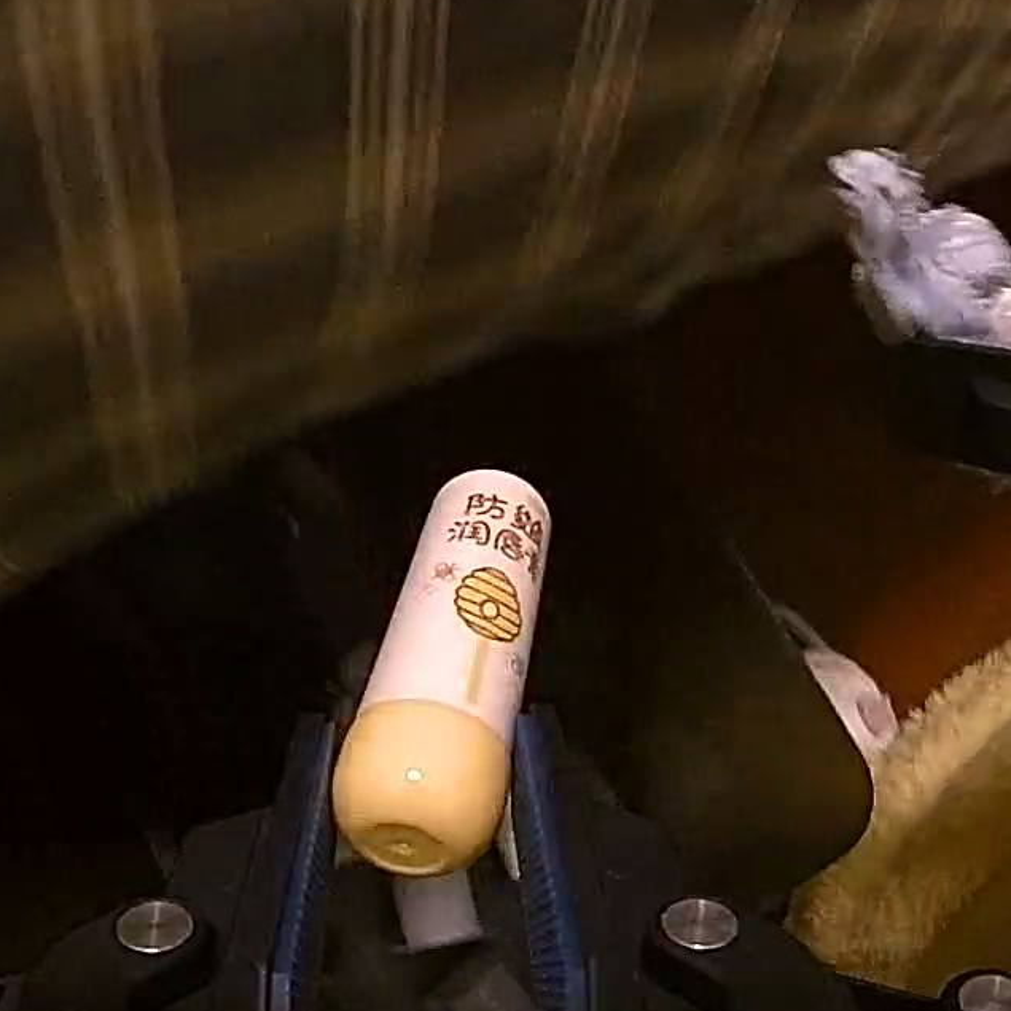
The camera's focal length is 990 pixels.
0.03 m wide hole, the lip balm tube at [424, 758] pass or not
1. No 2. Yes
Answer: 2
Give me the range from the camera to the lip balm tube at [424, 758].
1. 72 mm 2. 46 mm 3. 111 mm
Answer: 3
